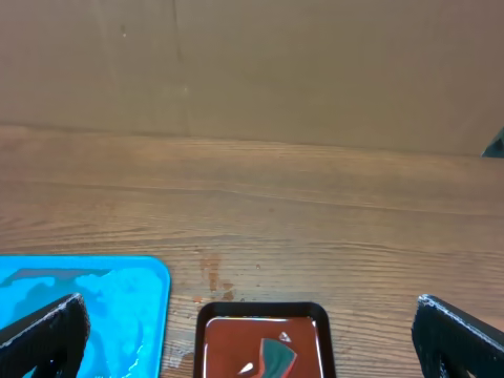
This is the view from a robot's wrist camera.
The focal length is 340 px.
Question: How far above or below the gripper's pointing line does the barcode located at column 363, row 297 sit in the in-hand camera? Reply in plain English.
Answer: This photo doesn't show any barcode.

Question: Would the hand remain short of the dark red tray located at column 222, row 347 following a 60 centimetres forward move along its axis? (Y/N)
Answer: N

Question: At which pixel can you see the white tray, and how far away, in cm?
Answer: I don't see the white tray anywhere in the frame.

